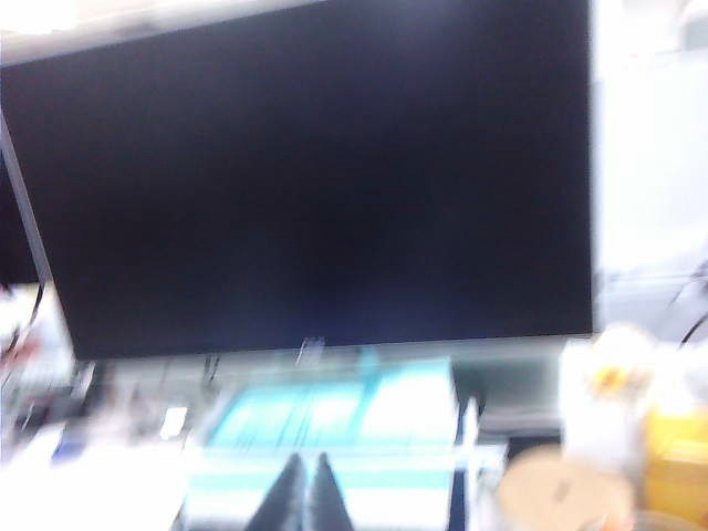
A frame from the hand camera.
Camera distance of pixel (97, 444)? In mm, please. Roughly 734 mm from the viewpoint.
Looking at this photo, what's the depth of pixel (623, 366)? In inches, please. Approximately 17.6 in.
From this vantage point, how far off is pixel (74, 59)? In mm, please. Somewhere near 449 mm.
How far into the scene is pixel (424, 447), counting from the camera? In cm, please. It's 47.6 cm away.
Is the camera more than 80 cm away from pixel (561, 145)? No
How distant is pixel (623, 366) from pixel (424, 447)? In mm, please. approx 193 mm
